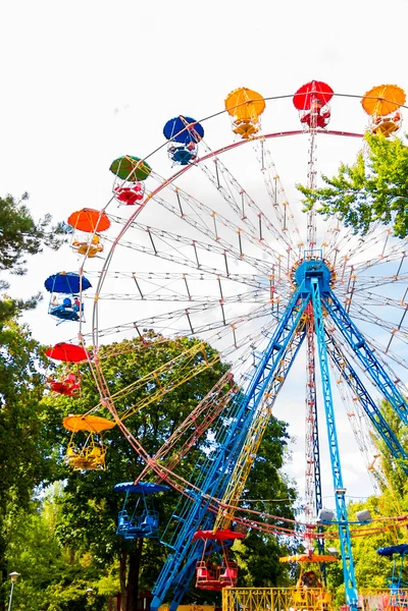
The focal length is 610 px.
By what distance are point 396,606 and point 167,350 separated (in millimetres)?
15865

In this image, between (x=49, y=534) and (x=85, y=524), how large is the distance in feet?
27.2

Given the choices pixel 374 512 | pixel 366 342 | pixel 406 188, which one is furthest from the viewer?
pixel 374 512

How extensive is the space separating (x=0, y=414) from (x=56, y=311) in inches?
167

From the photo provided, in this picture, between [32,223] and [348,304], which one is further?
[348,304]

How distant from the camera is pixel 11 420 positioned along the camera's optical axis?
2075 cm

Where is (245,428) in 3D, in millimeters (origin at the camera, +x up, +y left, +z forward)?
(-4028, -1354, 20078)

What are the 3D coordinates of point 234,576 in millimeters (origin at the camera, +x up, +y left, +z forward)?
(-8867, -982, 19984)

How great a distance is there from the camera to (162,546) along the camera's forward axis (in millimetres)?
26484

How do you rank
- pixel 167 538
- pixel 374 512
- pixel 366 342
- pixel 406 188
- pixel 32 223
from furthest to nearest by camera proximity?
pixel 374 512 > pixel 167 538 > pixel 366 342 > pixel 32 223 > pixel 406 188

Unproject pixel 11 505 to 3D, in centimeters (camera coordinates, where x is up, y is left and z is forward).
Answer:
(-825, 791, 2520)

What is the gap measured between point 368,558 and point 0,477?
20.0 meters

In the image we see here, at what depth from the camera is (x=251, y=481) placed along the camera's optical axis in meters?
26.2

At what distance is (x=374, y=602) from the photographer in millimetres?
15492

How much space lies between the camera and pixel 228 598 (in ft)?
53.0

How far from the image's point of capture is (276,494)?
1051 inches

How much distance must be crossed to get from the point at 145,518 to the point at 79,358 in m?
5.70

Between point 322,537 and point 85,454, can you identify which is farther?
point 85,454

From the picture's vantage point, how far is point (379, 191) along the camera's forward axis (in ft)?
42.6

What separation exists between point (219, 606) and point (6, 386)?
1365 centimetres

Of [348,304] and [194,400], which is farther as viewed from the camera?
[194,400]

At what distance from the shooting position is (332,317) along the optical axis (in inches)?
773

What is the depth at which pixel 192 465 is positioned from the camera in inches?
1008
